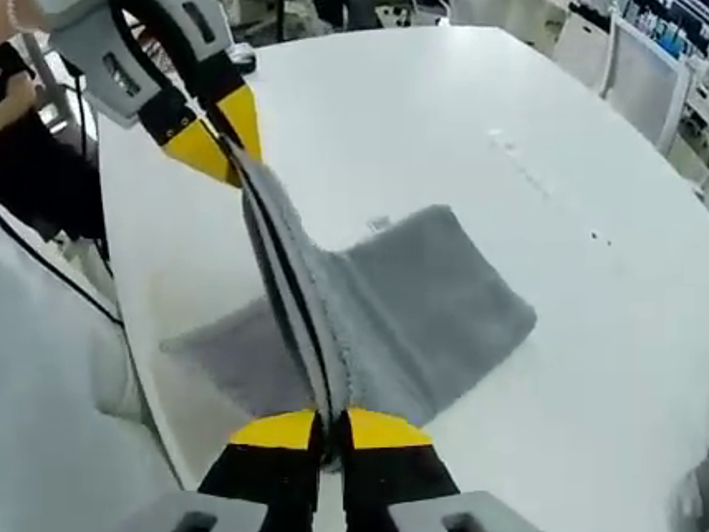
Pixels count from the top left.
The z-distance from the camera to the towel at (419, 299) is 34.5 centimetres.
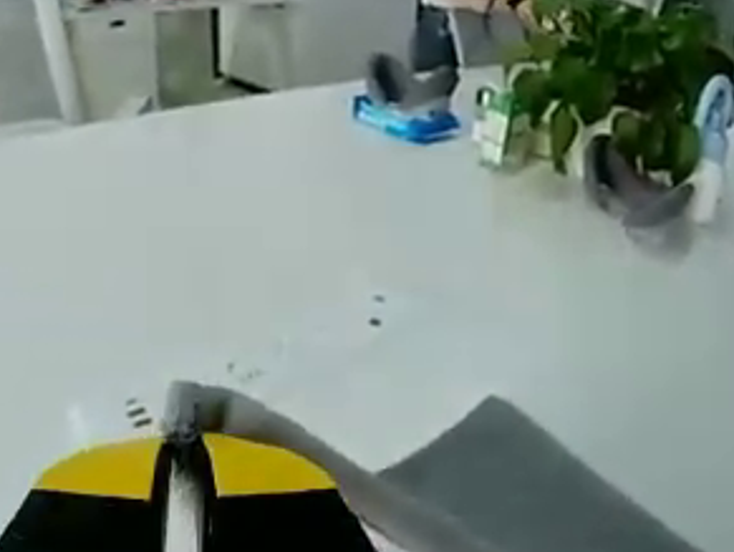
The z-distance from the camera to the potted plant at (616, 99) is 64.1 centimetres.
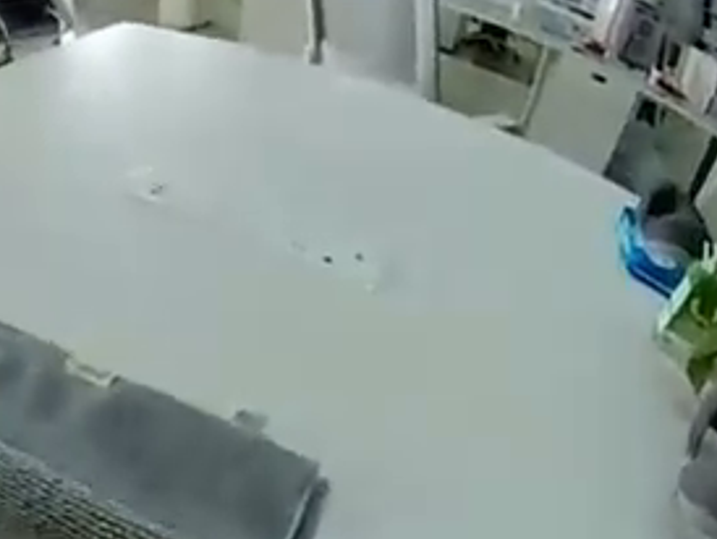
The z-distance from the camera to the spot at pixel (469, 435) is 41.8 centimetres.
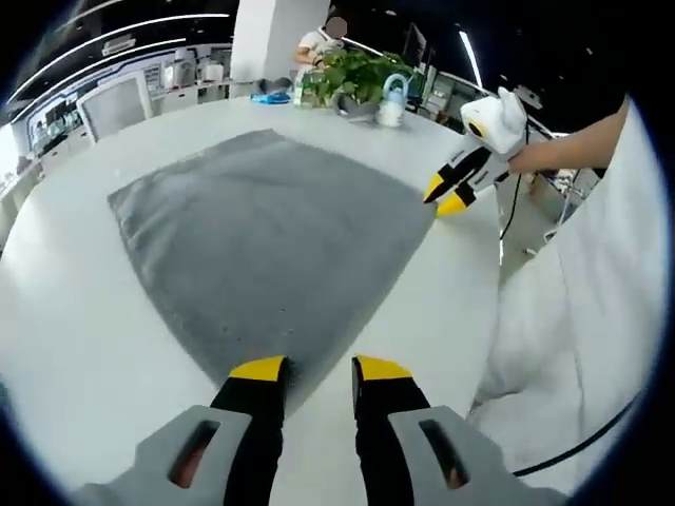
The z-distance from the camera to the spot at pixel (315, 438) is 9.6 centimetres.
